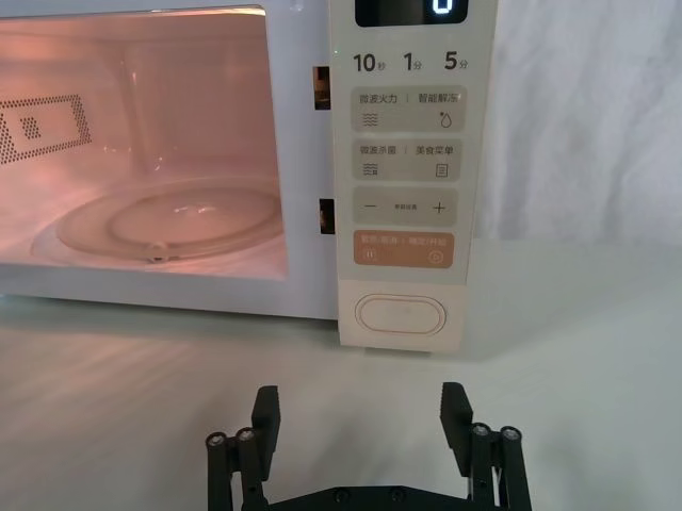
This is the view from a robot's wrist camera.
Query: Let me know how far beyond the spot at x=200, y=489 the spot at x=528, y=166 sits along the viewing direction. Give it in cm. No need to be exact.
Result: 31
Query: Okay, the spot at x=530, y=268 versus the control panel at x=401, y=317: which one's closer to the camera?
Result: control panel at x=401, y=317
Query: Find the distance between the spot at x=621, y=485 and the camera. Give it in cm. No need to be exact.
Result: 21
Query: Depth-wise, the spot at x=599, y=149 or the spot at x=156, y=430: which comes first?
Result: spot at x=156, y=430
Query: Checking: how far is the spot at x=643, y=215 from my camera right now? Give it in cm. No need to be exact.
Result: 51
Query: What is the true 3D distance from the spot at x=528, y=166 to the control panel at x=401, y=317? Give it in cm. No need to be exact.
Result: 35
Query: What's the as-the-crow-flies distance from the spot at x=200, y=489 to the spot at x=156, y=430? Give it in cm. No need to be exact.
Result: 5
